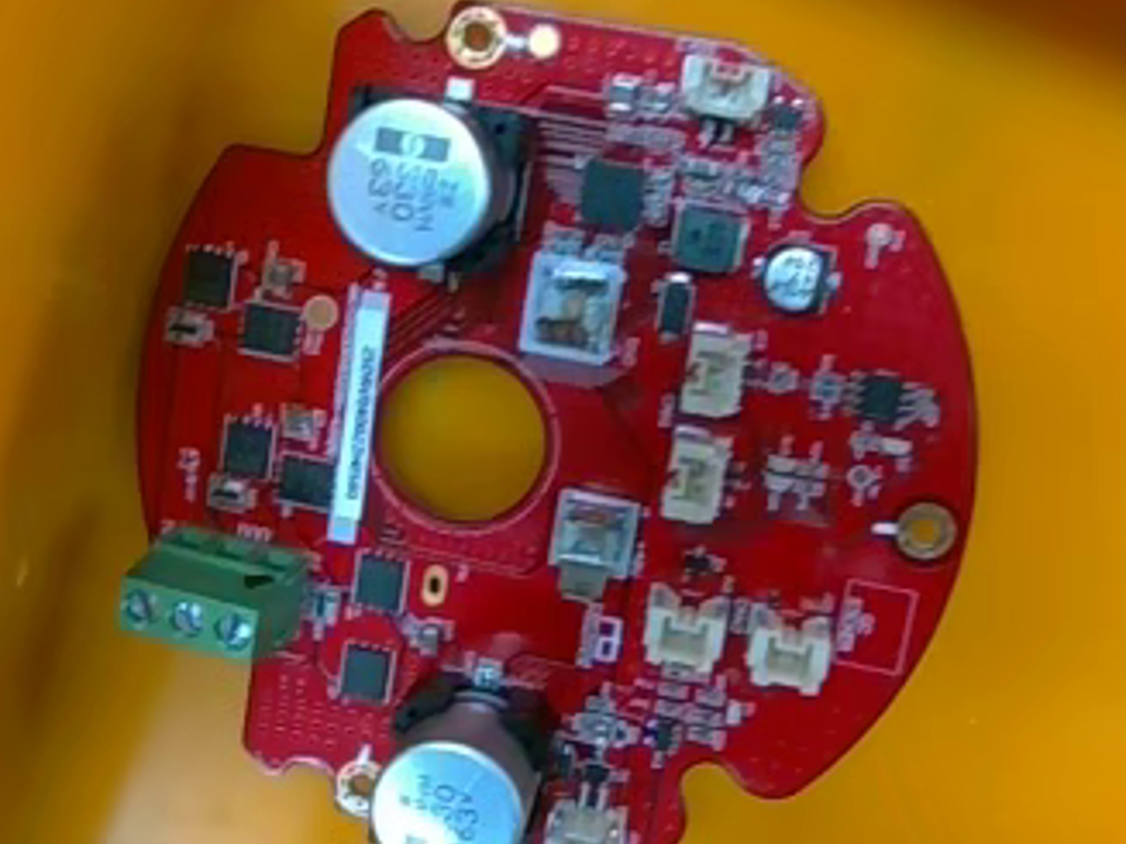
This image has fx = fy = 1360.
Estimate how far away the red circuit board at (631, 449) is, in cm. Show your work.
Physical size ≈ 9.2 cm
Edge pixels: (142, 368), (970, 506)
Size in pixels = √((970 − 142)² + (506 − 368)²) = 839 px
Distance from the camera = focal length × physical size / size in pixels = 1360 × 9.2 / 839 = 14.9 cm
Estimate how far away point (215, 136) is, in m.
0.15
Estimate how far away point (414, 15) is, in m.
0.14
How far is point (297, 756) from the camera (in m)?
0.16
